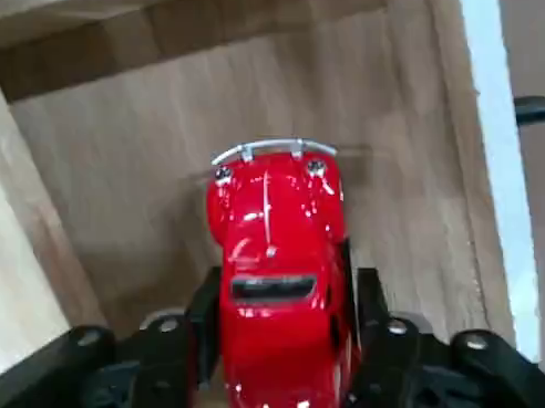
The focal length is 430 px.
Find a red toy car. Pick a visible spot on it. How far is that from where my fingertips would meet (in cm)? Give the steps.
Where the fingertips would meet: pixel (296, 288), depth ≈ 15.6 cm
Red toy car: pixel (274, 204), depth ≈ 12.9 cm
Forward = object depth − fingertip depth = 12.9 − 15.6 = -2.7 cm
Right of the fingertips ≈ -0.5 cm
Down from the fingertips ≈ -3.4 cm
Straight-line distance = √(forward² + right² + down²) = √((-2.7)² + (-0.5)² + (-3.4)²) = 4.4 cm
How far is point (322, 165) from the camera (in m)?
0.137
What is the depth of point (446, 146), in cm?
16.1
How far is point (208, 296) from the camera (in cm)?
12.6
